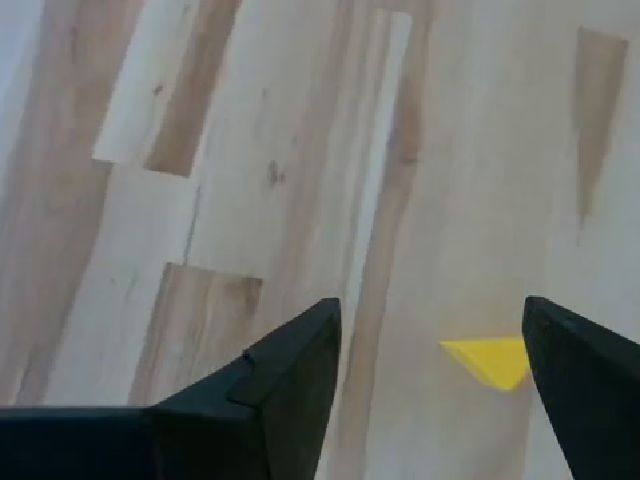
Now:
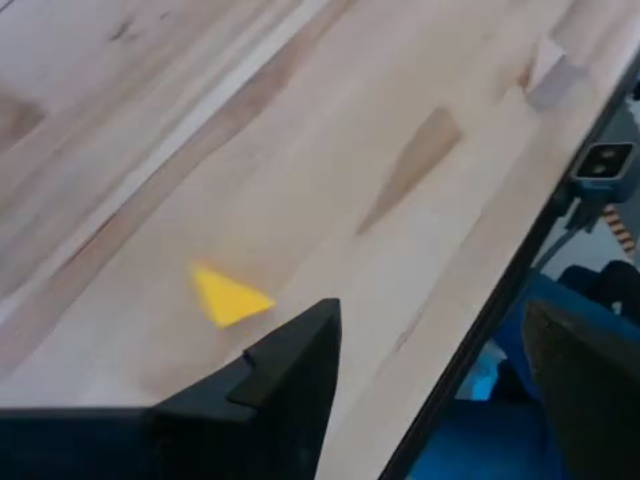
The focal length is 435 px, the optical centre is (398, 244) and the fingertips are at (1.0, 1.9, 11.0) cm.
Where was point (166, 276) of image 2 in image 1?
[427, 363]
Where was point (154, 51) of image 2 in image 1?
[304, 177]
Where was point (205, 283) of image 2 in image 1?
[465, 351]
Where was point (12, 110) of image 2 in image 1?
[240, 287]
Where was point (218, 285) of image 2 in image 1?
[482, 349]
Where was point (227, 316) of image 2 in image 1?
[506, 377]
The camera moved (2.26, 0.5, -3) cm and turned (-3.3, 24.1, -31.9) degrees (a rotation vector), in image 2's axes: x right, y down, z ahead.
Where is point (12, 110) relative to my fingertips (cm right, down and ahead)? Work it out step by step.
In image 1: (240, 287)
Lens distortion: small, but the parallax is too slight for a reliable depth
Depth ~ 17.6 cm
Right of the camera ~ -15.9 cm
Down from the camera ~ -5.5 cm
From the fingertips = (right, down, depth) - fingertips = (-15.9, -5.5, 17.6) - (1.0, 1.9, 11.0) = (-16.9, -7.4, 6.6) cm
Between the fingers? no
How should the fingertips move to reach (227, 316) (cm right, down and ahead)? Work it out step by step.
In image 1: (506, 377)
Lens distortion: small
With the camera's turn undone = (506, 377) rotated by (3.3, -24.1, 31.9) degrees = (249, 340)
Parallax in y = 340 - 316 = 24 px
Pixels from centre = 340 - 244 = 96 px
Depth = (focal length * move down - pixels from centre * move ahead) / parallax = (435 * 0.5 - 96 * (-3)) / 24 = (217.5 - (-288)) / 24 = 505.5 / 24 = 21.1 cm
Right of the camera = (x - centre x) * depth / focal length = (227 - 398) * 21.1 / 435 = -8.3 cm
Down from the camera = (y - centre y) * depth / focal length = (316 - 244) * 21.1 / 435 = 3.5 cm
From the fingertips = (right, down, depth) - fingertips = (-8.3, 3.5, 21.1) - (1.0, 1.9, 11.0) = (-9.3, 1.6, 10.1) cm
Between the fingers? no
